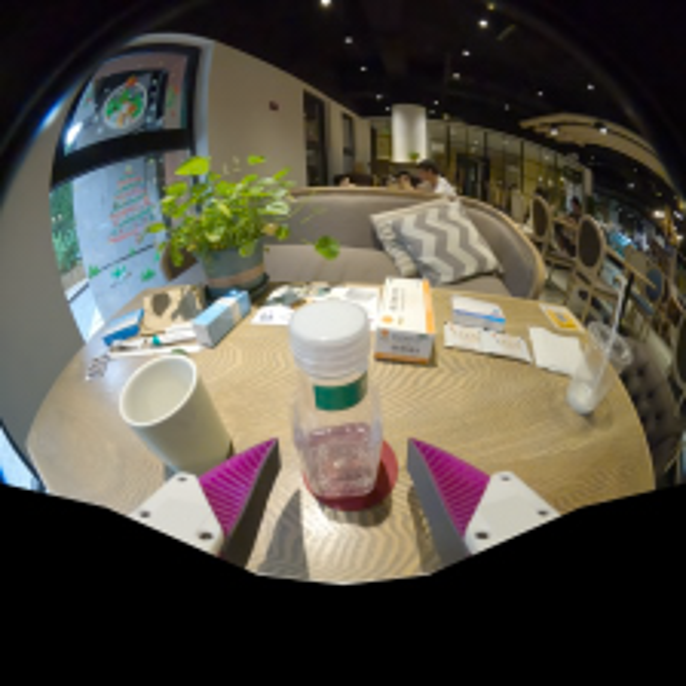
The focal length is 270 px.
Seen from the camera, pixel column 179, row 160 lies at a depth of 1.154 m.
The segment joining pixel column 430, row 414 and pixel column 485, row 503 has a length of 0.204 m.
Relative to the camera, pixel column 218, row 476 sits at a depth of 0.104 m.
In camera coordinates, pixel column 485, row 503 has a depth of 0.078 m.
Between pixel column 246, row 188 and pixel column 381, row 130, the one that lies farther from the camera is pixel column 381, row 130.
Out of pixel column 430, row 414 and pixel column 439, row 225, closest to the camera is pixel column 430, row 414.
